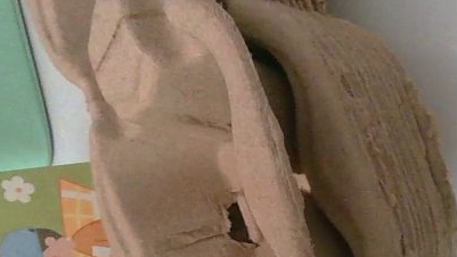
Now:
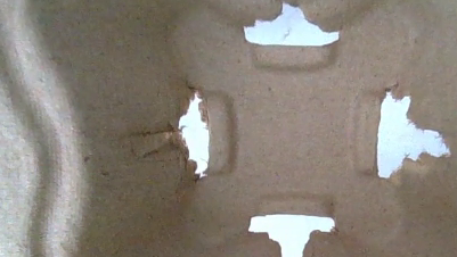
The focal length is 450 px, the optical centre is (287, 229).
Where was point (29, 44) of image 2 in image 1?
moved
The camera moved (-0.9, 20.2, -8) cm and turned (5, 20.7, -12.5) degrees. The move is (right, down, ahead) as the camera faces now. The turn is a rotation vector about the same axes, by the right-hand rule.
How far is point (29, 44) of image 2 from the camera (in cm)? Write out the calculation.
Same point in image 1: it moved, so can't triangulate
Depth by eye ≈ 7.0 cm
